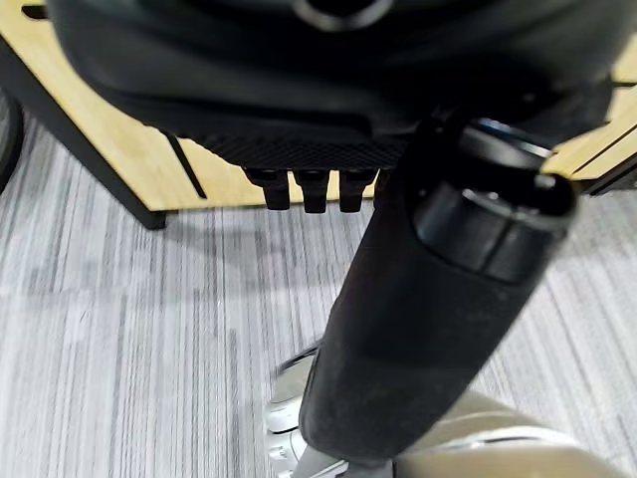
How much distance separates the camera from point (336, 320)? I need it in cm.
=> approximately 7.5 cm
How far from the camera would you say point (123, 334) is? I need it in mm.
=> approximately 597 mm
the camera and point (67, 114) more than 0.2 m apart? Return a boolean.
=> true
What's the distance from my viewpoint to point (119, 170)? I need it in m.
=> approximately 0.511 m
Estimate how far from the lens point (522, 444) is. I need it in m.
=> approximately 0.150 m
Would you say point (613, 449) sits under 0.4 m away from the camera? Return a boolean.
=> false
